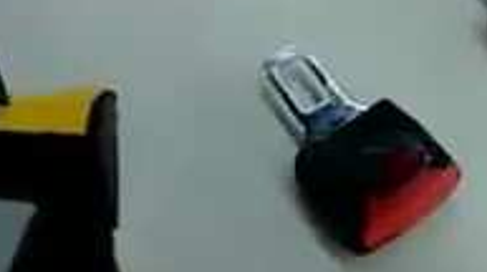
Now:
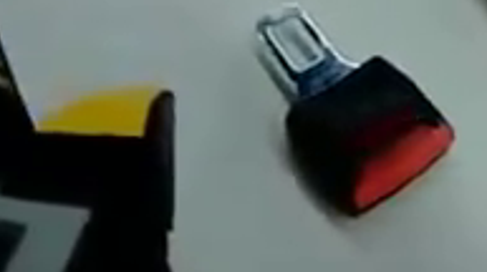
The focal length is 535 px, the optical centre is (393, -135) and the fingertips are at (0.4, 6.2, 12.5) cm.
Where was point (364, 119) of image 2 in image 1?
[373, 160]
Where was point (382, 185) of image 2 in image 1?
[391, 225]
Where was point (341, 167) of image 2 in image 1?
[350, 207]
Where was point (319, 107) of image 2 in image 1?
[327, 148]
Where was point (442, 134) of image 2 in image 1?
[450, 175]
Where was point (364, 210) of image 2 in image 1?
[373, 249]
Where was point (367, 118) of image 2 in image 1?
[376, 159]
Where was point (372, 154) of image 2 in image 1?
[381, 195]
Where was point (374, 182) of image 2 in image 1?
[383, 222]
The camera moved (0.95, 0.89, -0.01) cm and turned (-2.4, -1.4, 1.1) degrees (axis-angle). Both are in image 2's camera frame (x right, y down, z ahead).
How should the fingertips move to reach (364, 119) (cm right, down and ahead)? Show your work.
Same point in image 1: (373, 160)
Lens distortion: large, but it mostly cancels out here
Corrected for the turn = (373, 160) rotated by (2.4, 1.4, -1.1) degrees = (392, 131)
Parallax in x = 392 - 364 = 28 px
Pixels from centre = 392 - 393 = -1 px
Depth = (focal length · move right - pixels from centre · move ahead) / parallax = (535 · 0.95 - (-1) · (-0.01)) / 28 = (508.25 - 0.01) / 28 = 508.24 / 28 = 18.2 cm
Right of the camera ≈ -1.1 cm
Down from the camera ≈ 9.5 cm
From the fingertips = (right, down, depth) - fingertips = (-1.1, 9.5, 18.2) - (0.4, 6.2, 12.5) = (-1.5, 3.3, 5.7) cm
If I closed now, would that point be between the fingertips? no
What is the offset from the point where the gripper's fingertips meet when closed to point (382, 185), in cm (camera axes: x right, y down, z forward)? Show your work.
Same point in image 1: (391, 225)
Lens distortion: too large to triangulate
Depth by eye ≈ 16.7 cm
Right of the camera ≈ -0.4 cm
Down from the camera ≈ 11.5 cm
From the fingertips = (right, down, depth) - fingertips = (-0.4, 11.5, 16.7) - (0.4, 6.2, 12.5) = (-0.8, 5.3, 4.2) cm
If I closed now, would that point be between the fingertips? no
